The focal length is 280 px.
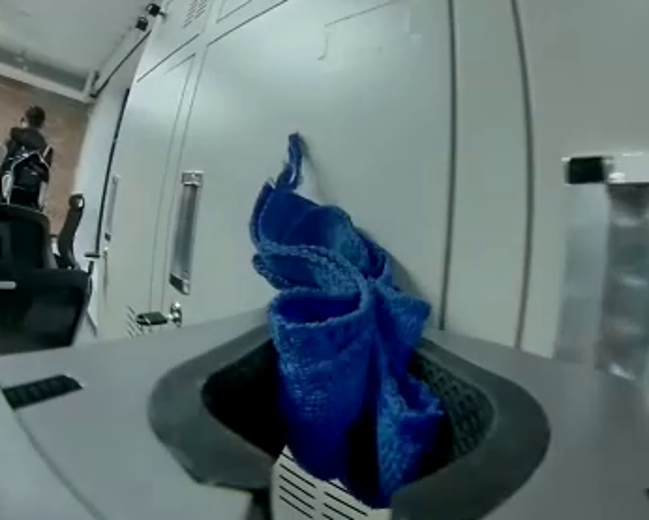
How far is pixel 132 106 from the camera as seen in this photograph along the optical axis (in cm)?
40.7

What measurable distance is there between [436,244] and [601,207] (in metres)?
0.067

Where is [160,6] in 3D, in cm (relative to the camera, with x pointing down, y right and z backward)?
(-43.9, -33.3, -35.9)

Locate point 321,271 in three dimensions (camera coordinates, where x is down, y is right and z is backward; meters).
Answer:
(0.004, -0.001, -0.108)

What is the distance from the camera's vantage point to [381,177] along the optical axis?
0.129 m

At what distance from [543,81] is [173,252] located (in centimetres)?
30.7

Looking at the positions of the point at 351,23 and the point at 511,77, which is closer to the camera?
the point at 511,77

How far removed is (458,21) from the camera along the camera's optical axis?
0.094 meters

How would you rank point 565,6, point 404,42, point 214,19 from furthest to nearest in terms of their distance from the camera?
point 214,19 → point 404,42 → point 565,6

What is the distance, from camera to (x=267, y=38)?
0.182 meters

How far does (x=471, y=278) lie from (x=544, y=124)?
0.226 feet

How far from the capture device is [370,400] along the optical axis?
0.303ft

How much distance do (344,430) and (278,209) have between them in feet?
0.298

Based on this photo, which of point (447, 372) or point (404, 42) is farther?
point (404, 42)

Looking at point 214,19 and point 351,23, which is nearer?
point 351,23

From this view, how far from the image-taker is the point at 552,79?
75mm

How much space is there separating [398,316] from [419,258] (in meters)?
0.043

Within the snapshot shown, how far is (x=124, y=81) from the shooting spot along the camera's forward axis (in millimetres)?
2779

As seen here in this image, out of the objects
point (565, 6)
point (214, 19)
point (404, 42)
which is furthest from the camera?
point (214, 19)

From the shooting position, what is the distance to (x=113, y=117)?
2998mm

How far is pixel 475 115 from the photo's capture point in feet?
0.321

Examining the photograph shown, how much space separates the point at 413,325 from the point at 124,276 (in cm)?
41.0

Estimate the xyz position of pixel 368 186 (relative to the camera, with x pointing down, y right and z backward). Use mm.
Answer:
(-35, 21, -134)
